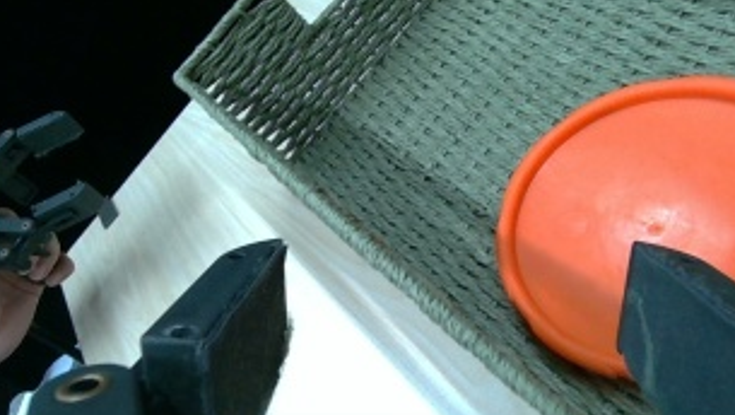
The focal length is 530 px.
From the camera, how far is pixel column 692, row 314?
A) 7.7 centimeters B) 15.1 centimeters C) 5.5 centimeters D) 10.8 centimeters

A) 7.7 centimeters

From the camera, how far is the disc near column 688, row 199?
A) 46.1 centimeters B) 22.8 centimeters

B) 22.8 centimeters

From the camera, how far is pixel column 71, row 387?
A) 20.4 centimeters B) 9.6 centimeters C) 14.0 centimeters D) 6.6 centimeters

D) 6.6 centimeters

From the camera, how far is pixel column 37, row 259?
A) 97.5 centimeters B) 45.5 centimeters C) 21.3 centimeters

B) 45.5 centimeters

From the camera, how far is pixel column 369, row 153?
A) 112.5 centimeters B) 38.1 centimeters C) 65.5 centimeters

B) 38.1 centimeters

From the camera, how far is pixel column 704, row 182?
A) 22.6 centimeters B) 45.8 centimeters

A) 22.6 centimeters

